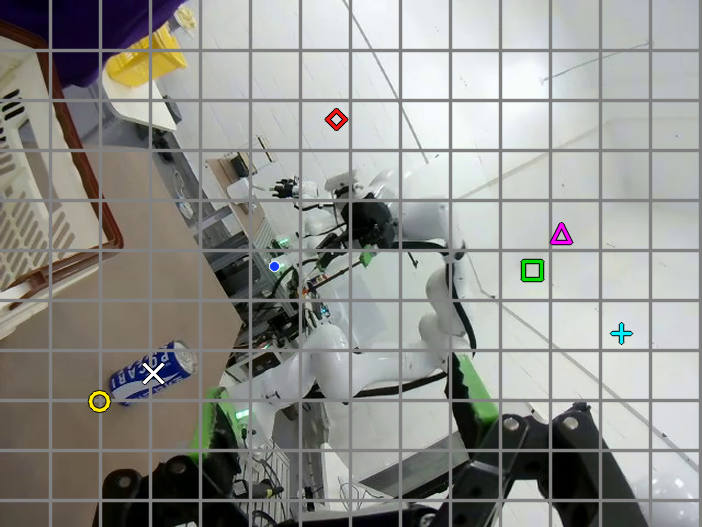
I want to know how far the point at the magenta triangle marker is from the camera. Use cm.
I'd estimate 484 cm.

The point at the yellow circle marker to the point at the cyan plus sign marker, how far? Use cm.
They're about 380 cm apart.

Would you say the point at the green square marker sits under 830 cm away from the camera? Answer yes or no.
yes

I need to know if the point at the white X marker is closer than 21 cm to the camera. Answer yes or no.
no

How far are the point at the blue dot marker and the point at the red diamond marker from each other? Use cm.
Best guess: 226 cm.

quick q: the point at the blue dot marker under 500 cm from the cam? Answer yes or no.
yes

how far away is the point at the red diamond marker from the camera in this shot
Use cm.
Around 416 cm.

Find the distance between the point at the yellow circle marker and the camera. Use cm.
Roughly 43 cm.

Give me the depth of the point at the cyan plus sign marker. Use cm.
Roughly 301 cm from the viewpoint.

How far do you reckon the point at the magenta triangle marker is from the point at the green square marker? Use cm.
Roughly 71 cm.

